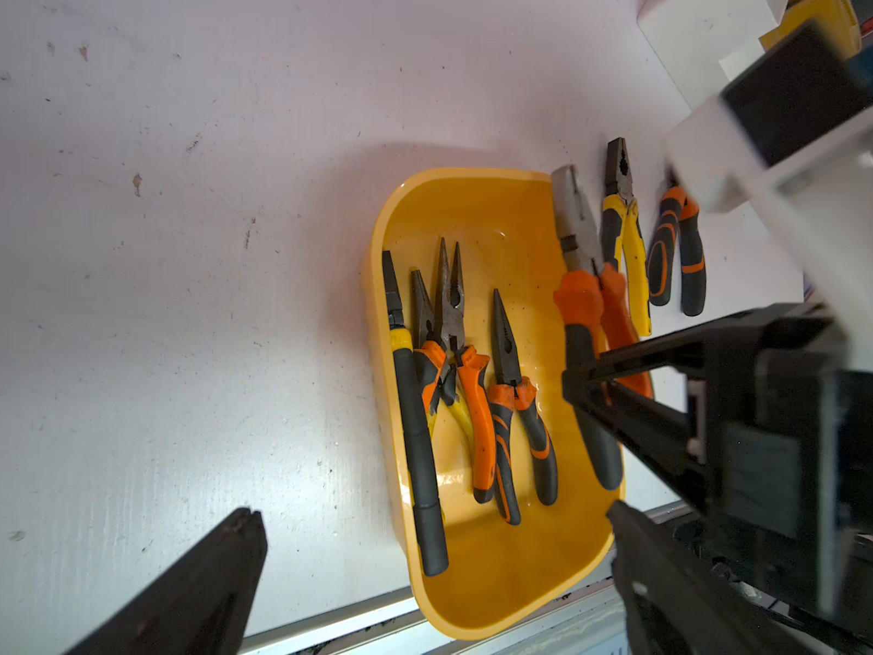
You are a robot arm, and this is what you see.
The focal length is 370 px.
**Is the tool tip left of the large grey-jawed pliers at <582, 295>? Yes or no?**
yes

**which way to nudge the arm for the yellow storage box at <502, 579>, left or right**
right

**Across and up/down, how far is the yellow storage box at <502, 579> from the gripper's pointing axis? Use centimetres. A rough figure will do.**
right: 5 cm / down: 15 cm

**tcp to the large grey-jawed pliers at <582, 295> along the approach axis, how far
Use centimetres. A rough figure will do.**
12 cm

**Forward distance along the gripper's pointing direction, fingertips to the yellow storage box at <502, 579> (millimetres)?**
77 mm

